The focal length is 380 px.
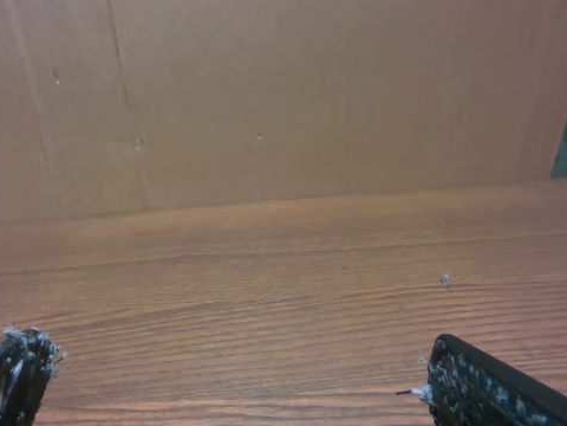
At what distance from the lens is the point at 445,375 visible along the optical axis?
0.301 ft

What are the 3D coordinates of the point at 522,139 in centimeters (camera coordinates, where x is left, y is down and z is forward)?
(-37.8, -11.8, 64.7)

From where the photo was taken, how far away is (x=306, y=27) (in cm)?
54.7

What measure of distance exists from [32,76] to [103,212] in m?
0.234

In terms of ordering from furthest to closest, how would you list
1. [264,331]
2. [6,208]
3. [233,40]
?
[6,208], [233,40], [264,331]

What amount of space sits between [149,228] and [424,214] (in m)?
0.411

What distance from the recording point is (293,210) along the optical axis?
24.25 inches

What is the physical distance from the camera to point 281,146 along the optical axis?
0.615 m

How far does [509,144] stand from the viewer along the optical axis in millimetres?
650

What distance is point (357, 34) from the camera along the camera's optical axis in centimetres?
55.8

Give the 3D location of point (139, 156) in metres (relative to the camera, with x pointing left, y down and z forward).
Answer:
(0.232, -0.091, 0.598)

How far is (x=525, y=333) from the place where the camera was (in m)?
0.358

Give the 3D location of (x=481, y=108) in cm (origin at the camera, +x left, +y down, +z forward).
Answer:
(-30.3, -16.1, 62.0)

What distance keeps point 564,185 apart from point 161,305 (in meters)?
0.645

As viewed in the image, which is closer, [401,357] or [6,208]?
[401,357]

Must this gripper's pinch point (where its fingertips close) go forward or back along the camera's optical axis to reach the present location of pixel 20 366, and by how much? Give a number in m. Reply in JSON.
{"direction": "back", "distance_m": 0.019}

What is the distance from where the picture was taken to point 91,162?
59.2 cm

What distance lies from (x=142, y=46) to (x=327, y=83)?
0.277 m

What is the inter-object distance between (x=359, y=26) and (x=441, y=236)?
12.26 inches

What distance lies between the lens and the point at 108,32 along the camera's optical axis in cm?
51.9

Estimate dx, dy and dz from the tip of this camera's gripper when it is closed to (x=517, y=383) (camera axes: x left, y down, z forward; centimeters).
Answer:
(-5.1, -0.4, -2.2)

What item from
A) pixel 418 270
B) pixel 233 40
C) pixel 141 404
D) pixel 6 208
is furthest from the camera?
pixel 6 208

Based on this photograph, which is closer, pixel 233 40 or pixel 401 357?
pixel 401 357

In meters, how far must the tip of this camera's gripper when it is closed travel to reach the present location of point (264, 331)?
0.282

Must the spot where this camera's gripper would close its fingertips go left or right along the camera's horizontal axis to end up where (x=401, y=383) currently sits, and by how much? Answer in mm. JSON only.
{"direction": "right", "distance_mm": 101}

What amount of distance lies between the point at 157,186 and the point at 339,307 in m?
0.374

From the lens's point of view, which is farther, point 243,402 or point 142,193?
point 142,193
